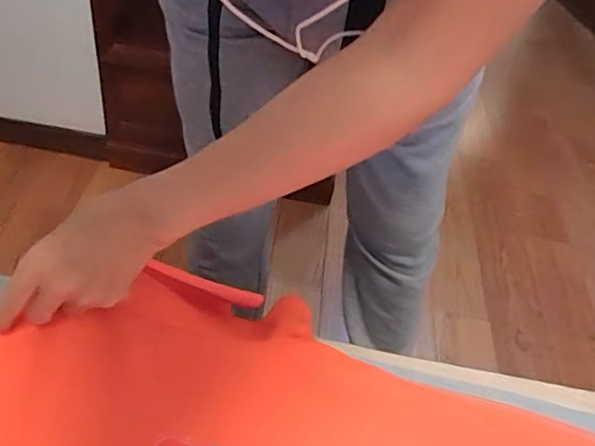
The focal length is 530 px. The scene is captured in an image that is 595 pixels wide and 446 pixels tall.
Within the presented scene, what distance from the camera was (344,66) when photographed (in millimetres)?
349

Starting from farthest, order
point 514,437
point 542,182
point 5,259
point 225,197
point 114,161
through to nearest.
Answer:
point 542,182 → point 114,161 → point 5,259 → point 514,437 → point 225,197

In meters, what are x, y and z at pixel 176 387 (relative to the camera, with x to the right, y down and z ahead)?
(-0.098, 0.134, 0.424)

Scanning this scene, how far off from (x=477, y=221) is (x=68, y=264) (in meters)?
1.288

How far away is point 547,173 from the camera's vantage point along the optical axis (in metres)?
1.759

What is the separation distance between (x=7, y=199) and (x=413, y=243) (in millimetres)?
1015

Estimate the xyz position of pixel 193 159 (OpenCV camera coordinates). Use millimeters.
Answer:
(-76, -46, 381)

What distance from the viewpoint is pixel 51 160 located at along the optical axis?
1.364m

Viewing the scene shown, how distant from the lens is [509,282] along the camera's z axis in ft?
4.458

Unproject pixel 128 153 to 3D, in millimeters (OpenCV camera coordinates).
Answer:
(-470, -192, 1432)

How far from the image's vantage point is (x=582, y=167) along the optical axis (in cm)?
180.6

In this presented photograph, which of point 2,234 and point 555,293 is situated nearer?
point 2,234

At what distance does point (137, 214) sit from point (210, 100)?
22.0cm

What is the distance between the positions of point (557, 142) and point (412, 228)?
54.10 inches

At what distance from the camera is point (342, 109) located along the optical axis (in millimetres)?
338

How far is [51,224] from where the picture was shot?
127.3 cm

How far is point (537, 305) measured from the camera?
1322 millimetres

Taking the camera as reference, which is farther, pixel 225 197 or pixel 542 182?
pixel 542 182

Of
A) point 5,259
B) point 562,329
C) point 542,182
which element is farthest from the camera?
point 542,182

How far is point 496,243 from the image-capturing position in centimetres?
143.1

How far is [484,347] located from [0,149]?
1318 mm

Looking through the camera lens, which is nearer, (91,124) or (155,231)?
(155,231)

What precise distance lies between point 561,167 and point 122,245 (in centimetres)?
172.0
